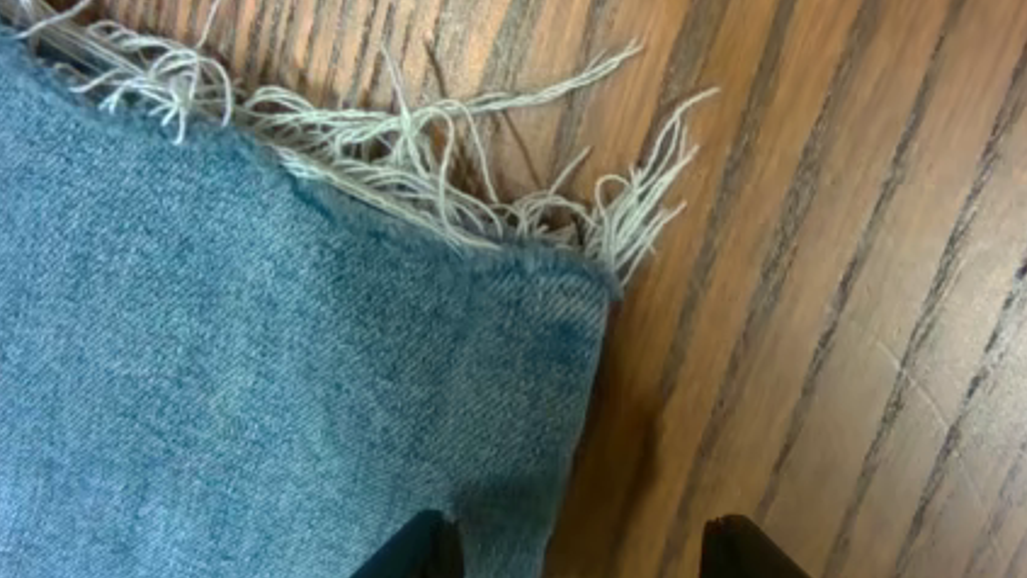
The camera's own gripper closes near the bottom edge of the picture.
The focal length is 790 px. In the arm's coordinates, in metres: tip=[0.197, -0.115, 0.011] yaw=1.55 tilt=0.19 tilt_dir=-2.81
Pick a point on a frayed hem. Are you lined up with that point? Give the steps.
Frayed hem: at (387, 154)
Spot straight below the gripper: (587, 472)
Offset right in the picture ≈ -0.028 m
Offset up in the picture ≈ 0.045 m
Picture right, in the arm's axes = (cos(yaw), sin(yaw)) = (cos(1.55), sin(1.55)) = (0.021, 1.000)
Picture up, in the arm's axes = (-sin(yaw), cos(yaw)) = (-1.000, 0.021)
Move = offset right × picture right + offset up × picture up = -0.028 × (0.021, 1.000) + 0.045 × (-1.000, 0.021) = (-0.046, -0.027) m
Goal = tip + move = (0.197, -0.115) + (-0.046, -0.027) = (0.151, -0.142) m
Length of the move = √((-0.046)² + (-0.027)²) = 0.053 m
Lined up (within 0.02 m)? 0.053 ≥ 0.02, so no
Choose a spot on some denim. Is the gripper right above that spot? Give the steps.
Denim: at (166, 370)
Spot straight below the gripper: (587, 472)
Offset right in the picture ≈ -0.063 m
Offset up in the picture ≈ 0.013 m
Picture right, in the arm's axes = (cos(yaw), sin(yaw)) = (cos(1.55), sin(1.55)) = (0.021, 1.000)
Picture up, in the arm's axes = (-sin(yaw), cos(yaw)) = (-1.000, 0.021)
Move = offset right × picture right + offset up × picture up = -0.063 × (0.021, 1.000) + 0.013 × (-1.000, 0.021) = (-0.014, -0.063) m
Goal = tip + move = (0.197, -0.115) + (-0.014, -0.063) = (0.183, -0.178) m
Length of the move = √((-0.014)² + (-0.063)²) = 0.065 m
Lined up (within 0.02 m)? 0.065 ≥ 0.02, so no
